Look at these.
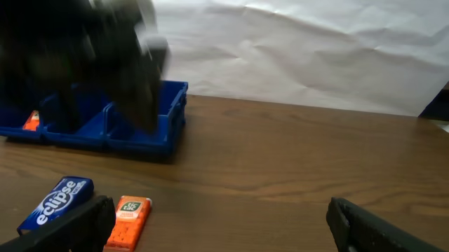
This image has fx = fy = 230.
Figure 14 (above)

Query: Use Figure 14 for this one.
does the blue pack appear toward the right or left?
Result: left
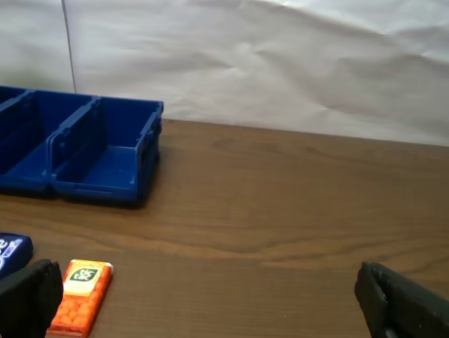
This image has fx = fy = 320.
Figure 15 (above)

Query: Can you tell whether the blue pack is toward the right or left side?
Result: left
